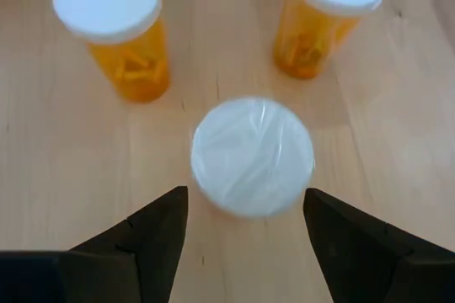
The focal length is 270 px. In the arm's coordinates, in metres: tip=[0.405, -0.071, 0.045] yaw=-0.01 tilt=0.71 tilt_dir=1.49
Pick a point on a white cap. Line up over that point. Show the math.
White cap: at (252, 157)
Going straight down, the gripper lands at: (248, 201)
Gap right in the image ≈ 0.000 m
Gap up in the image ≈ 0.014 m
Image right, in the arm's axes = (cos(yaw), sin(yaw)) = (cos(-0.01), sin(-0.01)) = (1.000, -0.010)
Image up, in the arm's axes = (-sin(yaw), cos(yaw)) = (0.010, 1.000)
Move = gap right × image right + gap up × image up = 0.000 × (1.000, -0.010) + 0.014 × (0.010, 1.000) = (0.000, 0.014) m
Target = tip + move = (0.405, -0.071) + (0.000, 0.014) = (0.405, -0.057) m
Distance to move = √(0.000² + 0.014²) = 0.014 m
Lined up before the move (within 0.02 m)? 0.014 < 0.02, so yes
